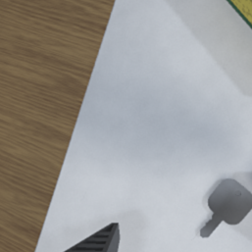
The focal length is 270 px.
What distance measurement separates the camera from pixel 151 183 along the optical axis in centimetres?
20.2

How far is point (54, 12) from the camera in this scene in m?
1.164

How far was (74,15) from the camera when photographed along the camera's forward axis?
1.128 metres

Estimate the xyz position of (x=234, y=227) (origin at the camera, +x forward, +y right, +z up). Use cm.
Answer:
(17.6, 7.7, -7.3)

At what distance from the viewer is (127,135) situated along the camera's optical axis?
0.704ft

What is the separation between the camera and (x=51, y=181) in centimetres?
108.7

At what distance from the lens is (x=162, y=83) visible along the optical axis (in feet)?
0.684

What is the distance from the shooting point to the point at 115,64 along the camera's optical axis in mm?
225

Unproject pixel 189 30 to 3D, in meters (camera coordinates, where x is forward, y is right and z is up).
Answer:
(0.205, 0.049, 0.071)

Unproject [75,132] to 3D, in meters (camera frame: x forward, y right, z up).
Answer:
(0.232, -0.040, -0.006)

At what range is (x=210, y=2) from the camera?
0.662 feet

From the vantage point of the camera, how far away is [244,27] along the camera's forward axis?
0.623 feet
